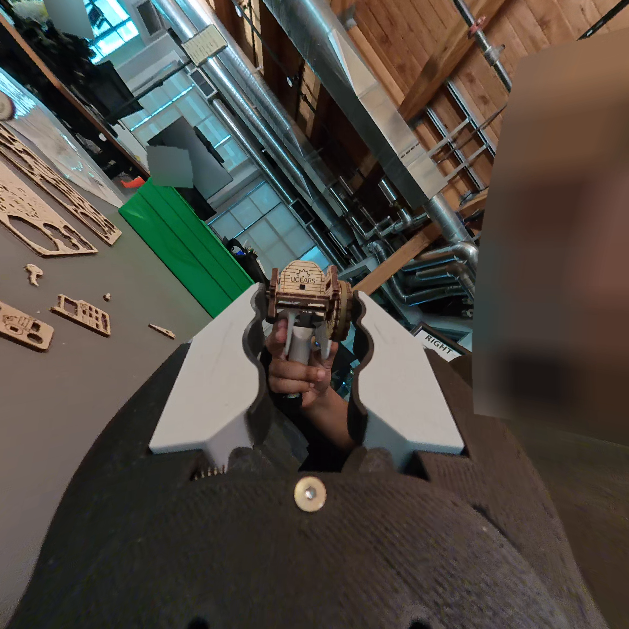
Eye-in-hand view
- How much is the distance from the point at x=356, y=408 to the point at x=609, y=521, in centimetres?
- approx 24.5 centimetres
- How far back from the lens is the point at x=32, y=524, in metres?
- The depth is 0.090 metres.
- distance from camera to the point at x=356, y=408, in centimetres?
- 7.3 centimetres or so.
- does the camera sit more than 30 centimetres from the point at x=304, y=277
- No
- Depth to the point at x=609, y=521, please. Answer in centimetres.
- It's roughly 17.9 centimetres from the lens.
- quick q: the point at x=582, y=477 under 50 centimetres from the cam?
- Yes
